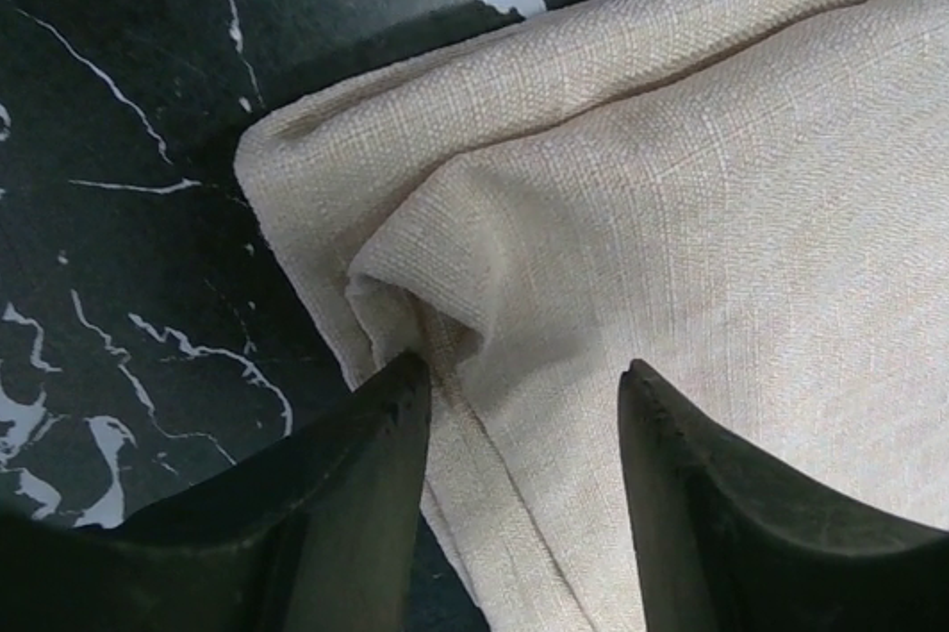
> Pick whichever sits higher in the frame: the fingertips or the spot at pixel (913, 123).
the spot at pixel (913, 123)
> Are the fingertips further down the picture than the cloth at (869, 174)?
yes
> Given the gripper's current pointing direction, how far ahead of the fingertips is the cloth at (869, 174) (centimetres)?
3.7 centimetres
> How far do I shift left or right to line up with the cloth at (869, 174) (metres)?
right: 0.073 metres
